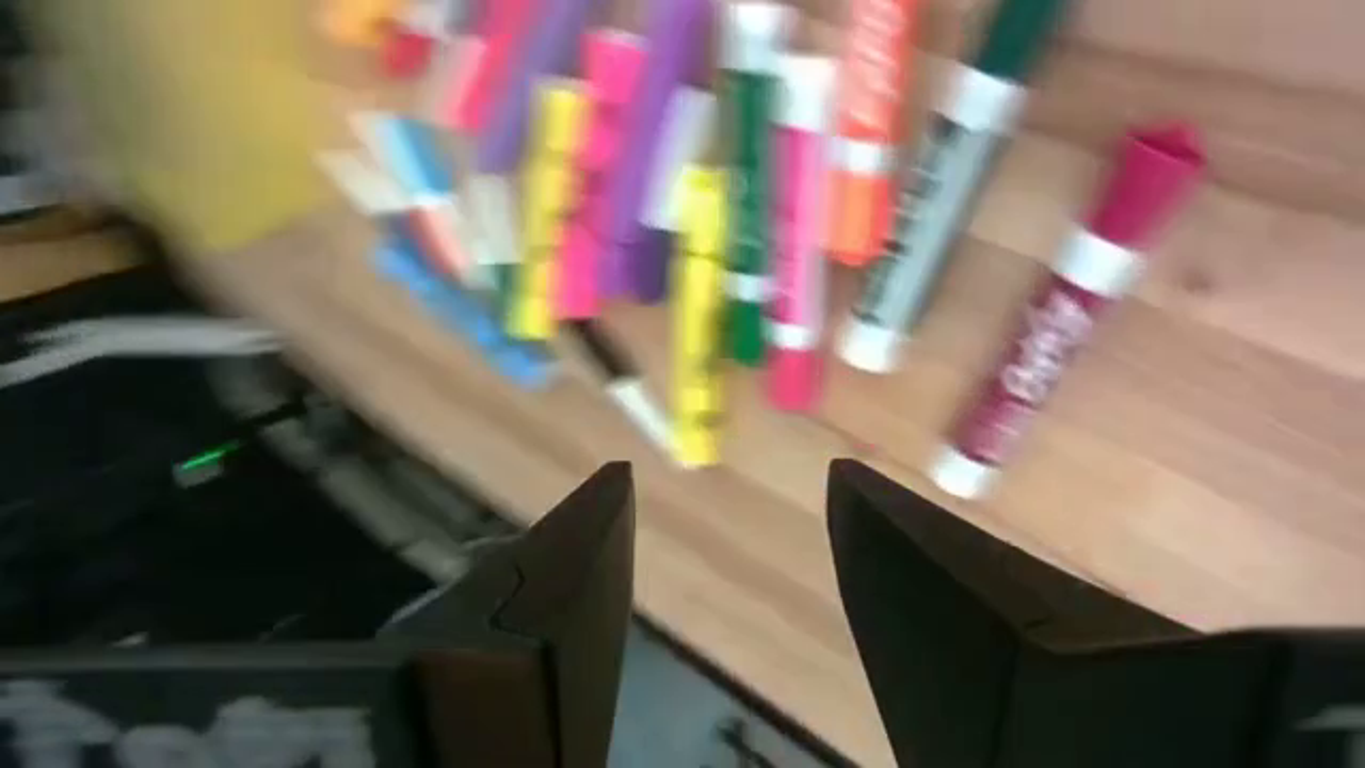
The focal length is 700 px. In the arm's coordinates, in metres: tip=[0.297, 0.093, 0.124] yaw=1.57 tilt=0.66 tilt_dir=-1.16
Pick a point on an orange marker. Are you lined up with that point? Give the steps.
Orange marker: pixel (875, 65)
Spot straight below the gripper: (985, 229)
Offset right in the picture ≈ -0.036 m
Offset up in the picture ≈ 0.041 m
Picture right, in the arm's axes = (cos(yaw), sin(yaw)) = (cos(1.57), sin(1.57)) = (0.001, 1.000)
Picture up, in the arm's axes = (-sin(yaw), cos(yaw)) = (-1.000, 0.001)
Move = offset right × picture right + offset up × picture up = -0.036 × (0.001, 1.000) + 0.041 × (-1.000, 0.001) = (-0.041, -0.036) m
New position = tip + move = (0.297, 0.093) + (-0.041, -0.036) = (0.256, 0.057) m
Length of the move = √((-0.041)² + (-0.036)²) = 0.055 m
Lined up (within 0.02 m)? 0.055 ≥ 0.02, so no
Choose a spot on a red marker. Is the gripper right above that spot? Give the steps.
Red marker: pixel (1097, 267)
Spot straight below the gripper: (985, 229)
Offset right in the picture ≈ 0.031 m
Offset up in the picture ≈ 0.002 m
Picture right, in the arm's axes = (cos(yaw), sin(yaw)) = (cos(1.57), sin(1.57)) = (0.001, 1.000)
Picture up, in the arm's axes = (-sin(yaw), cos(yaw)) = (-1.000, 0.001)
Move = offset right × picture right + offset up × picture up = 0.031 × (0.001, 1.000) + 0.002 × (-1.000, 0.001) = (-0.002, 0.031) m
New position = tip + move = (0.297, 0.093) + (-0.002, 0.031) = (0.295, 0.124) m
Length of the move = √((-0.002)² + 0.031²) = 0.031 m
Lined up (within 0.02 m)? 0.031 ≥ 0.02, so no
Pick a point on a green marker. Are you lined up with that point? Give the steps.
Green marker: pixel (756, 71)
Spot straight below the gripper: (985, 229)
Offset right in the picture ≈ -0.071 m
Offset up in the picture ≈ 0.036 m
Picture right, in the arm's axes = (cos(yaw), sin(yaw)) = (cos(1.57), sin(1.57)) = (0.001, 1.000)
Picture up, in the arm's axes = (-sin(yaw), cos(yaw)) = (-1.000, 0.001)
Move = offset right × picture right + offset up × picture up = -0.071 × (0.001, 1.000) + 0.036 × (-1.000, 0.001) = (-0.036, -0.071) m
New position = tip + move = (0.297, 0.093) + (-0.036, -0.071) = (0.261, 0.022) m
Length of the move = √((-0.036)² + (-0.071)²) = 0.080 m
Lined up (within 0.02 m)? 0.080 ≥ 0.02, so no
